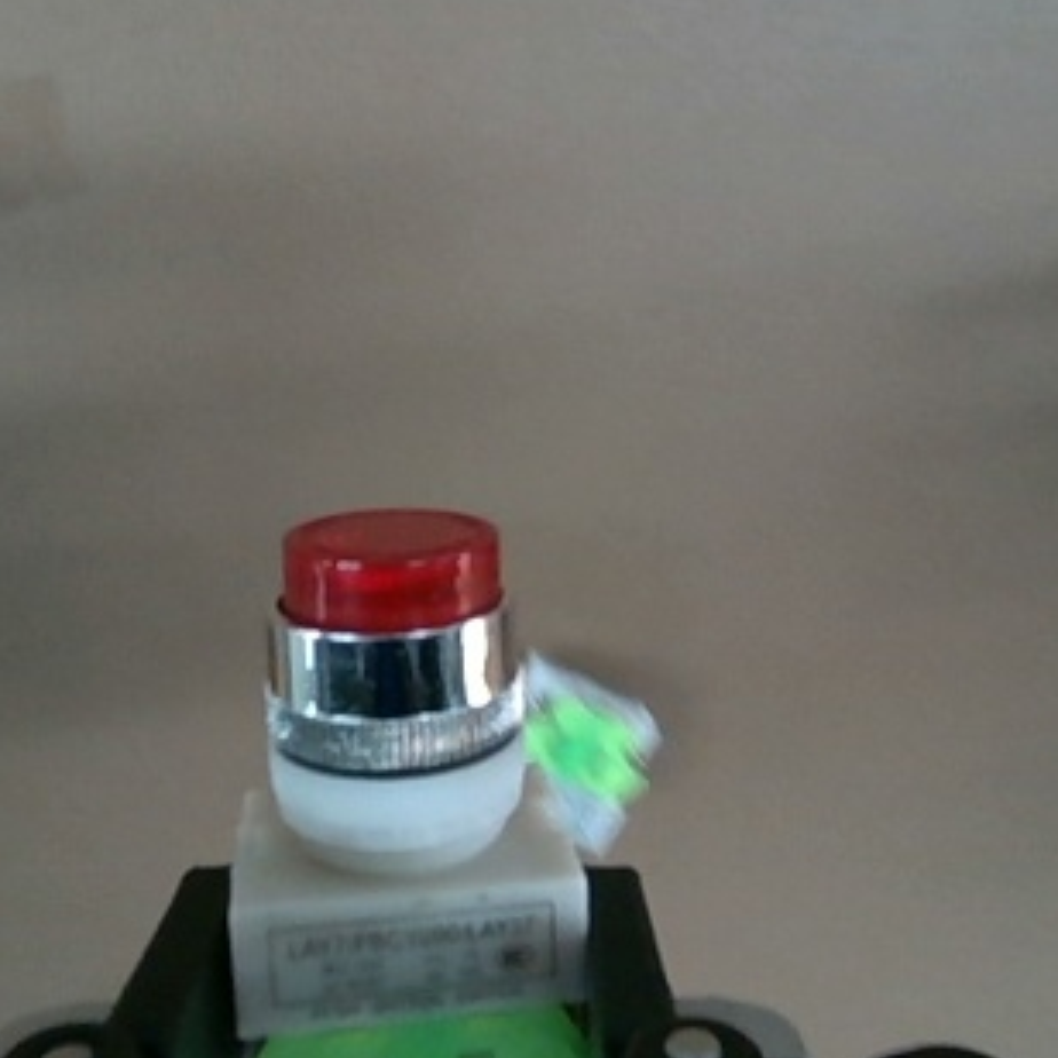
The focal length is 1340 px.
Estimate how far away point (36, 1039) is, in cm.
11.8
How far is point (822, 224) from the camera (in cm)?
33.1
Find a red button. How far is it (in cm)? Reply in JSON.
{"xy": [376, 568], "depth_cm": 13.4}
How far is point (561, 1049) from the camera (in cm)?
14.3
